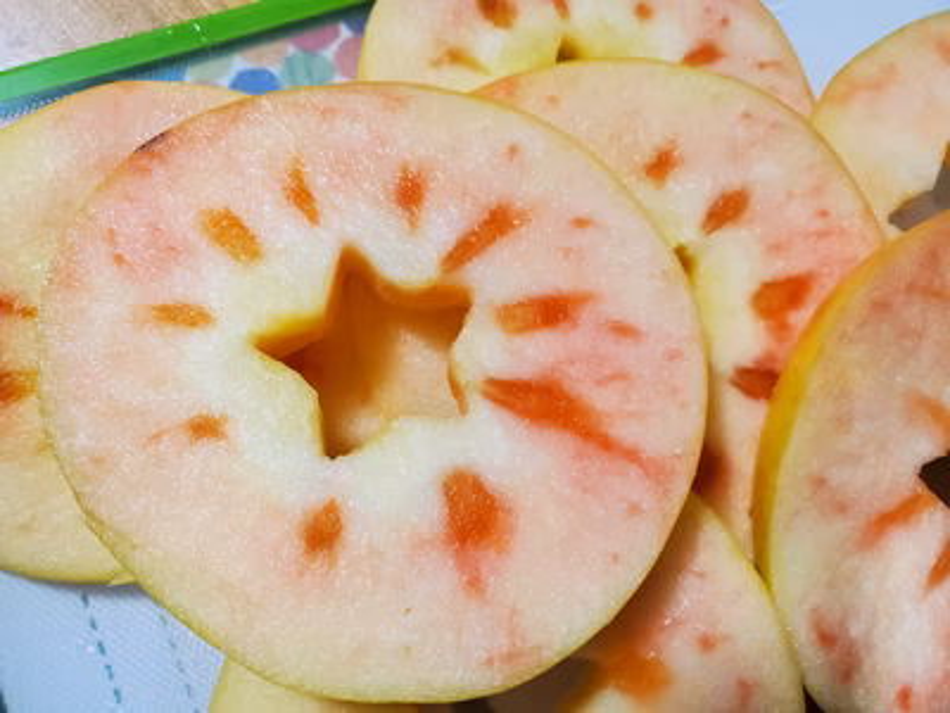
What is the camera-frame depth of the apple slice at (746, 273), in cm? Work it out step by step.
Opposite edges: (496, 80), (750, 549)
Real size across the line of sight ≈ 8.2 cm
Size in pixels = √((750 − 496)² + (549 − 80)²) = 533 px
Focal length ≈ 710 px
Distance = focal length × real size / size in pixels = 710 × 8.2 / 533 = 10.9 cm
